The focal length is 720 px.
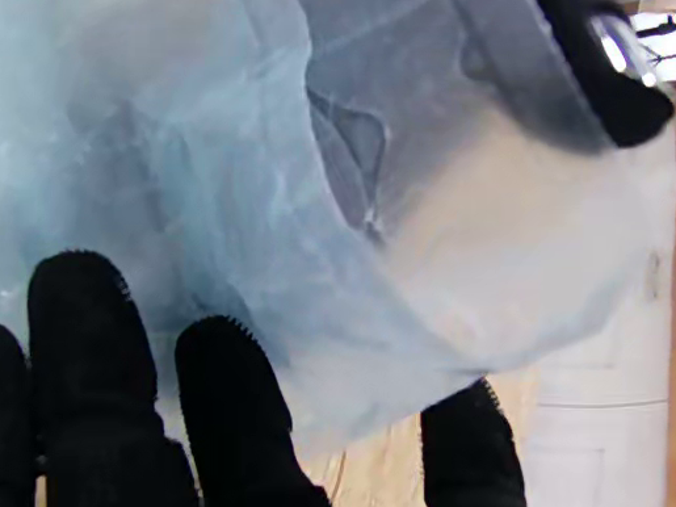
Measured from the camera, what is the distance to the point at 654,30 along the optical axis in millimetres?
2147

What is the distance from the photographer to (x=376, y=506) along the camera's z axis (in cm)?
35.4

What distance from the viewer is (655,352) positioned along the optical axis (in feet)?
2.141

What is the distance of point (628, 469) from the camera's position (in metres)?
0.556

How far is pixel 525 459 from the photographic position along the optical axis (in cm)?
60.6

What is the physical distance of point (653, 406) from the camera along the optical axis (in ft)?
1.959

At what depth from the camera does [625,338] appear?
27.04 inches
